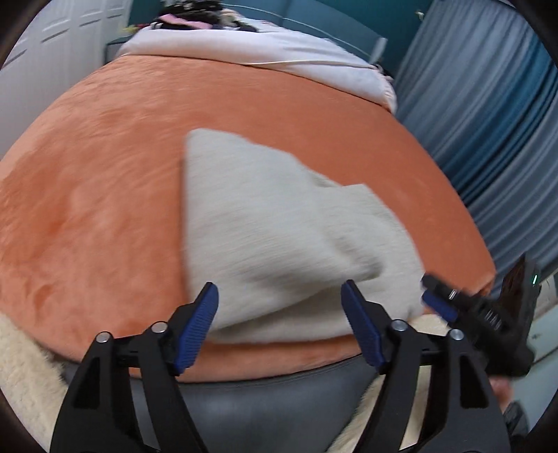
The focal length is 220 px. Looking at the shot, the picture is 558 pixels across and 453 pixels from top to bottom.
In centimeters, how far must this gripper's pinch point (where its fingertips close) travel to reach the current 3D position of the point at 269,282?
4.1

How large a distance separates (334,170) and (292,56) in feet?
2.723

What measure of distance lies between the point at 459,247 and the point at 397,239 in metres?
0.430

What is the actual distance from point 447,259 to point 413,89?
2.002 metres

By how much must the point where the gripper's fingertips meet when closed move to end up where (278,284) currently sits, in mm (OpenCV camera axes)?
(-2, 12, 41)

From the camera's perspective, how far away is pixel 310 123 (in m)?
0.552

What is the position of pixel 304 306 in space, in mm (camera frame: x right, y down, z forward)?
(25, 80, 207)

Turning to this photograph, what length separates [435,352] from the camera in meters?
0.062

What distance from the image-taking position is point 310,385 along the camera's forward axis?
7.87 inches

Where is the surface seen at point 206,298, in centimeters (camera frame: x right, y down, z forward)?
(-3.5, 3.4, 9.4)

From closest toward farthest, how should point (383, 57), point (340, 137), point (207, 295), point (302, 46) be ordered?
1. point (207, 295)
2. point (340, 137)
3. point (302, 46)
4. point (383, 57)

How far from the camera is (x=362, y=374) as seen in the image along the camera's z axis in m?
0.224

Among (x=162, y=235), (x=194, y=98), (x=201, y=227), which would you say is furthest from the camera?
(x=194, y=98)

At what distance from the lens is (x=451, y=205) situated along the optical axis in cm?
70.0

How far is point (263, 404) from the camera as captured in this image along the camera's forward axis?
0.168m

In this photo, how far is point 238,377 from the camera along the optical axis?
169mm

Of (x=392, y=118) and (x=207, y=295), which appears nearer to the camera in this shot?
(x=207, y=295)

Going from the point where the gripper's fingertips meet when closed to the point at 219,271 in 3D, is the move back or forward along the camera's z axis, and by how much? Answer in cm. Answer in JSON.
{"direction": "forward", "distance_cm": 3.4}

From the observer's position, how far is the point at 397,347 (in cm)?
6.3

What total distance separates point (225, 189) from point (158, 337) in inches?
6.38

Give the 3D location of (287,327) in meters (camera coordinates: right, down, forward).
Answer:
(0.007, 0.099, 0.196)

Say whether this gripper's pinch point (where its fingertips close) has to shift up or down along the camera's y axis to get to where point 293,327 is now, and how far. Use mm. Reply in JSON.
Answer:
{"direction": "down", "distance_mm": 65}

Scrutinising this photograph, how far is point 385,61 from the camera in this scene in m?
1.558

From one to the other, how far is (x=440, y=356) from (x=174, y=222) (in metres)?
0.268

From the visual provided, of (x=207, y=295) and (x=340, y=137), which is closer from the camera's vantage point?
(x=207, y=295)

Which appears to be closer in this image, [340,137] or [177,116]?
[177,116]

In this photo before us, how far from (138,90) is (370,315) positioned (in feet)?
2.124
